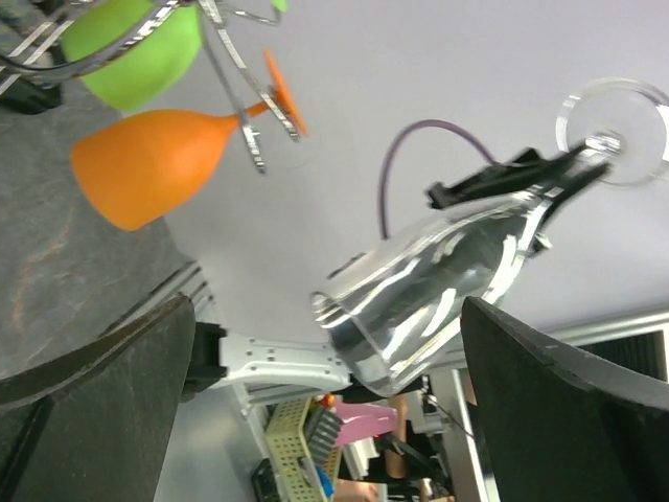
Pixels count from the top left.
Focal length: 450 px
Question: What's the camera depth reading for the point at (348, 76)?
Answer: About 70.0 centimetres from the camera.

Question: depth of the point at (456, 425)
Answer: I'd say 97.8 centimetres.

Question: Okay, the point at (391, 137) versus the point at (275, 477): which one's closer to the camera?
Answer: The point at (391, 137), it seems.

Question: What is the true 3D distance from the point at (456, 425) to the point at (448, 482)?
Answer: Around 18.5 centimetres, point to point.

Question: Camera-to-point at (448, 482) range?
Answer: Around 105.7 centimetres.

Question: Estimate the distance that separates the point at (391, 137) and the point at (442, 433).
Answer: Looks like 69.1 centimetres.

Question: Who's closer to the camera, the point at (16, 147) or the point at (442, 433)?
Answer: The closer one is the point at (16, 147).

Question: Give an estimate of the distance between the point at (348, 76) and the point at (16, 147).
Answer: Somewhere around 45.4 centimetres.

